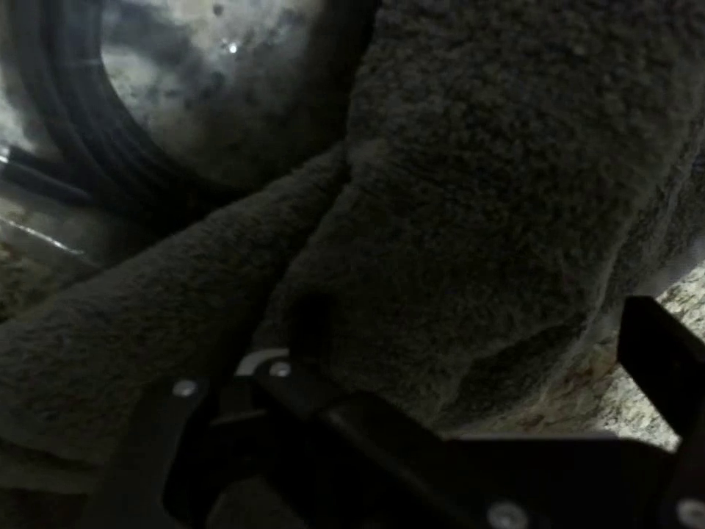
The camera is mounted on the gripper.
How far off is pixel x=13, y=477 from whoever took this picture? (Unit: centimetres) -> Approximately 16.5cm.
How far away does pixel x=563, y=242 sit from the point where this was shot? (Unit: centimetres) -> Pixel x=563, y=242 sits about 14.9cm away.
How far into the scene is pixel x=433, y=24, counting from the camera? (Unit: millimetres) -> I'd say 142mm.
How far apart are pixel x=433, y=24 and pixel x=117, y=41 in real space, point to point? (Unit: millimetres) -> Somewhere around 89mm.
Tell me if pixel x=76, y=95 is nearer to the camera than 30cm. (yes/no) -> Yes.
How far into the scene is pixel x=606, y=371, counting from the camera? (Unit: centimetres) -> The camera is 32.0cm from pixel x=606, y=371.
